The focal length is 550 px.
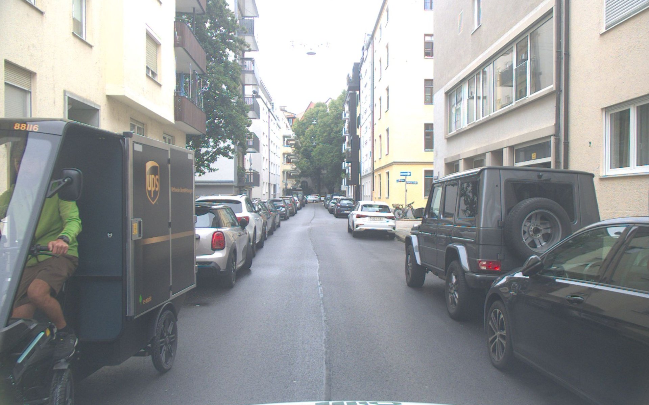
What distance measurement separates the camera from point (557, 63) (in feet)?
42.3

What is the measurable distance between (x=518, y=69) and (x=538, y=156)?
2.96 meters

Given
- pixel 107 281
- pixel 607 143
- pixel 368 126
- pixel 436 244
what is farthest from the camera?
pixel 368 126

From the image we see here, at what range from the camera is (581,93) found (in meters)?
11.9

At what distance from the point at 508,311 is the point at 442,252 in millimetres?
3242

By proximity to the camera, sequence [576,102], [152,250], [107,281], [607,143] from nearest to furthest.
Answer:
[107,281] → [152,250] → [607,143] → [576,102]

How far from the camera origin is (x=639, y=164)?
10.1m

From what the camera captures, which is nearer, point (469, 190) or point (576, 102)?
point (469, 190)

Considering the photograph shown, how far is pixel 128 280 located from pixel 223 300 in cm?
437

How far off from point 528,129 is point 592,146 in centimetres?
349

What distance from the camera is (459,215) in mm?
7716

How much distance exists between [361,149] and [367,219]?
4436cm

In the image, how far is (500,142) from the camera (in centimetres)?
1679

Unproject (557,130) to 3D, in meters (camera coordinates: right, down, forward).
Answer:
(5.36, -1.54, 12.82)

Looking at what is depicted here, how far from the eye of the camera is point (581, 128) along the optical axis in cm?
1195

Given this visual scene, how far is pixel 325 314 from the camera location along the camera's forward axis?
7.17 metres

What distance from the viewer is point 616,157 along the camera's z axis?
434 inches

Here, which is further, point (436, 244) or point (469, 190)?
point (436, 244)

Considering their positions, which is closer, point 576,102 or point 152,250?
point 152,250

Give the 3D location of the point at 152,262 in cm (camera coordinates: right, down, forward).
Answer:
(-143, 49, 442)

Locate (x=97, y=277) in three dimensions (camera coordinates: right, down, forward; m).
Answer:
(-1.76, 0.56, 4.14)

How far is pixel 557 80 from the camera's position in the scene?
12883 mm

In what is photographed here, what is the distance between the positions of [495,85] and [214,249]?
39.6 ft
